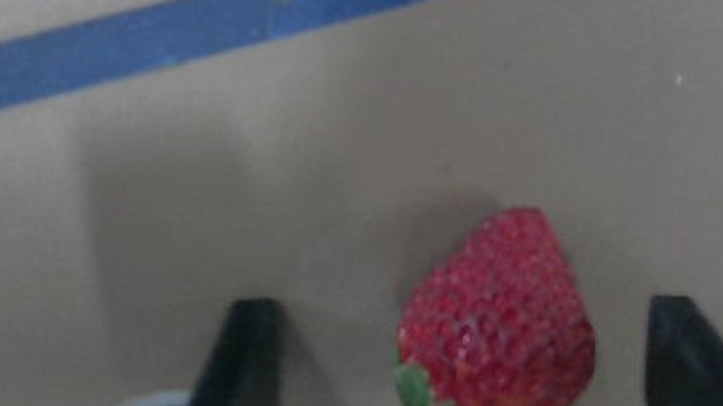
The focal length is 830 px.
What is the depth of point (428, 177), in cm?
14.4
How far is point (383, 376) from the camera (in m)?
0.156
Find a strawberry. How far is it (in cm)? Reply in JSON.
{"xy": [494, 333], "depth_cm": 12.9}
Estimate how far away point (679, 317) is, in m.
0.131
